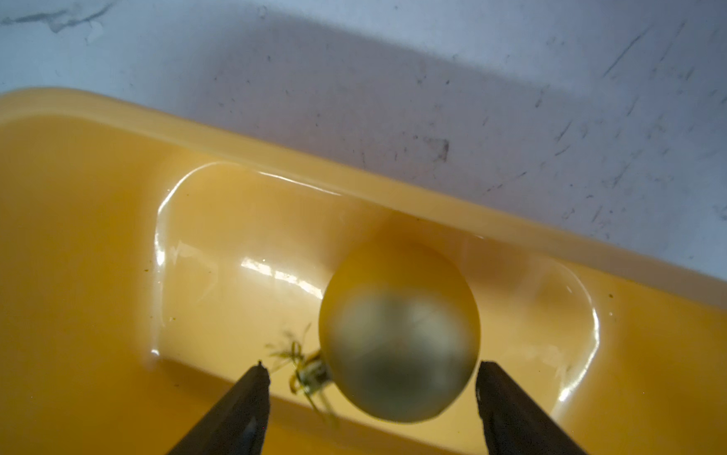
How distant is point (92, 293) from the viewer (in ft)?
0.40

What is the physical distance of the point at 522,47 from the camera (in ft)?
0.35

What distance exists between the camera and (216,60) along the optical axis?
4.68 inches

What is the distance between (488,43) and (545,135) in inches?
1.62

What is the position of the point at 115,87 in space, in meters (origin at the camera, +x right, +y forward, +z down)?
(-0.111, 0.126, -0.059)

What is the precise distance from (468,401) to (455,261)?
7.0cm

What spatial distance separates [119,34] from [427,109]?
135mm

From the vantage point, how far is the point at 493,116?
0.369 ft

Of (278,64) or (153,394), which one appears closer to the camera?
(278,64)

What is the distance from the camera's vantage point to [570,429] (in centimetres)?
13.6

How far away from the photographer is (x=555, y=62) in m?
0.11

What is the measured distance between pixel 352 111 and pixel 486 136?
5.7cm

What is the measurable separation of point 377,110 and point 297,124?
0.04 metres

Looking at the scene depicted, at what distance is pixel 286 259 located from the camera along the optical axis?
0.14 metres

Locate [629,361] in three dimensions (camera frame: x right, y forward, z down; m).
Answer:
(0.113, 0.117, 0.053)

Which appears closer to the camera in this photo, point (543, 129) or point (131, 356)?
point (543, 129)

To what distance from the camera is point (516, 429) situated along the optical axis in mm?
71

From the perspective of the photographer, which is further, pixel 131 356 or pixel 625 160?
pixel 131 356

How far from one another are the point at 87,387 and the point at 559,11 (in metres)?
0.25

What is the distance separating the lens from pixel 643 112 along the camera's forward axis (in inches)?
4.19

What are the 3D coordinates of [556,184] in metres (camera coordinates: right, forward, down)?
(0.082, 0.116, -0.017)
